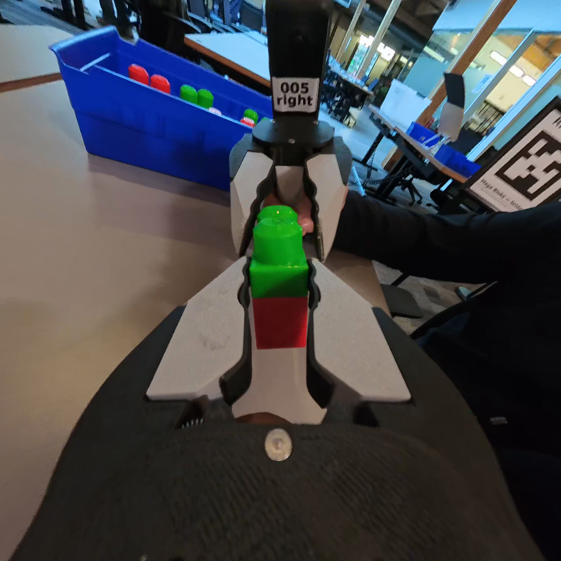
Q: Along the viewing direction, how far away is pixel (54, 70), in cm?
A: 41.2 cm
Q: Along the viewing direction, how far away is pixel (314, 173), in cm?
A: 17.8 cm
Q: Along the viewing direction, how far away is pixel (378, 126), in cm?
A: 303.5 cm
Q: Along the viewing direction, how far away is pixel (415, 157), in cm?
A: 213.6 cm
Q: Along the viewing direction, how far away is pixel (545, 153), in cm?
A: 73.0 cm
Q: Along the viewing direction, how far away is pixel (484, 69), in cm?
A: 404.1 cm
